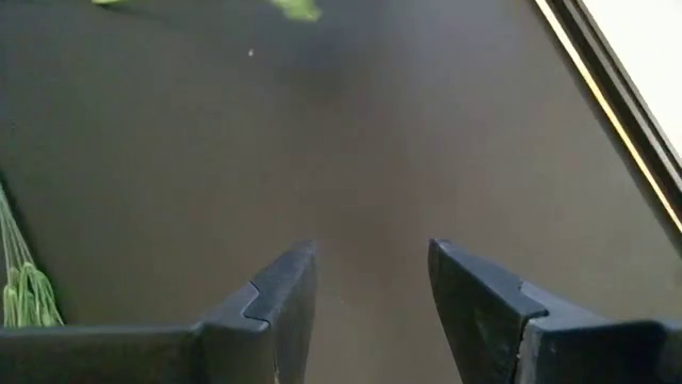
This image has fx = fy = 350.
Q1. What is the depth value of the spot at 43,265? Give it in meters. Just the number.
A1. 0.35

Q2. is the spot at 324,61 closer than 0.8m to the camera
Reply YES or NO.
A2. YES.

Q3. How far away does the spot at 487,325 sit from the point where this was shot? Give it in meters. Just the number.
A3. 0.07

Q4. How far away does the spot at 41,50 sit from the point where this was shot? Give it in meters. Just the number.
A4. 0.38

